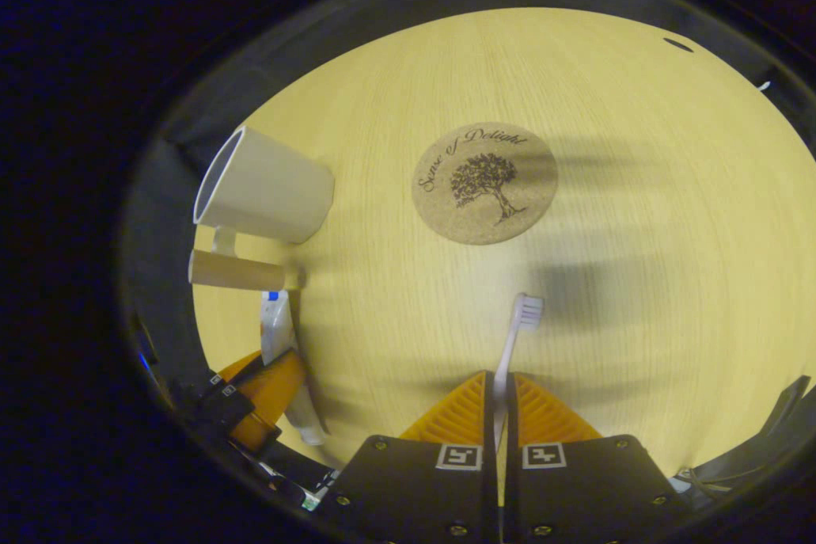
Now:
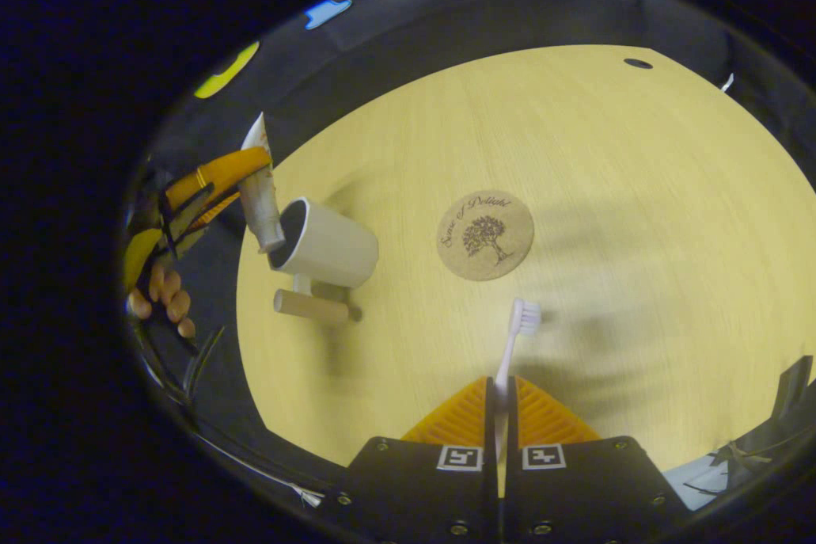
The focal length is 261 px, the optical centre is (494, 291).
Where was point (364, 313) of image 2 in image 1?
[307, 279]
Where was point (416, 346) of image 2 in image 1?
[372, 330]
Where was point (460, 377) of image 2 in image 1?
[431, 377]
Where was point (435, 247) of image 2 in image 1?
[410, 191]
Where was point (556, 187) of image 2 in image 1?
[588, 132]
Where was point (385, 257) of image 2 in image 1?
[342, 203]
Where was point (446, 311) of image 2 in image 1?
[417, 284]
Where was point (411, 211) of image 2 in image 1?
[384, 143]
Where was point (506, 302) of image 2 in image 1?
[507, 277]
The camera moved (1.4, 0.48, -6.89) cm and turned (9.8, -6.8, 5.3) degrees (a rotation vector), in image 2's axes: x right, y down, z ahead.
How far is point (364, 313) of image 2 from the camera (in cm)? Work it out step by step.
In image 1: (307, 279)
Lens distortion: too large to triangulate
Depth ≈ 24.2 cm
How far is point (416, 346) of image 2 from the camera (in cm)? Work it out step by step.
In image 1: (372, 330)
Lens distortion: too large to triangulate
Depth ≈ 22.1 cm
